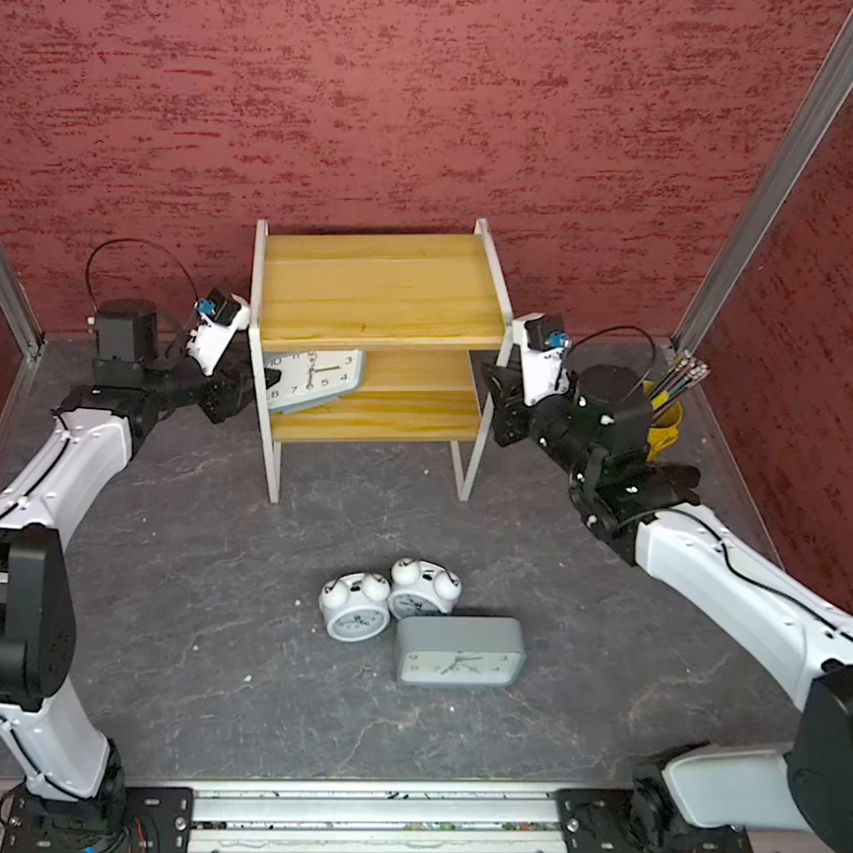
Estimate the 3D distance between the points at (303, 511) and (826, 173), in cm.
86.1
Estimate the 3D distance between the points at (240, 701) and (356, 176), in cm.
73.8
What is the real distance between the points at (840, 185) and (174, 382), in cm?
90.1
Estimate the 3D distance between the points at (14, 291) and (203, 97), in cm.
49.0
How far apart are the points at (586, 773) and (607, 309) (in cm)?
75.8
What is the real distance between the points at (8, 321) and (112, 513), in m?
0.44
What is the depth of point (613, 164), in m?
1.00
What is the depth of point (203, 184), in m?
1.02
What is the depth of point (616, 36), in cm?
86.5
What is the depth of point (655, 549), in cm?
58.0
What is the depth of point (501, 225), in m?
1.08
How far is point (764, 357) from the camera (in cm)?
106.2
